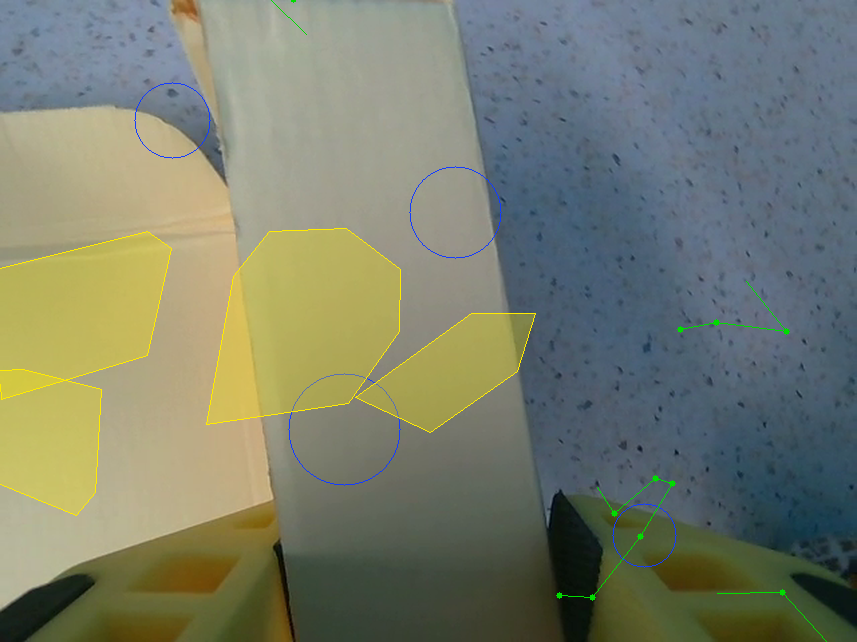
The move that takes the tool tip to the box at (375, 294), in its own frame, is 9 millimeters to the left, 44 millimeters up and 1 millimeter back.
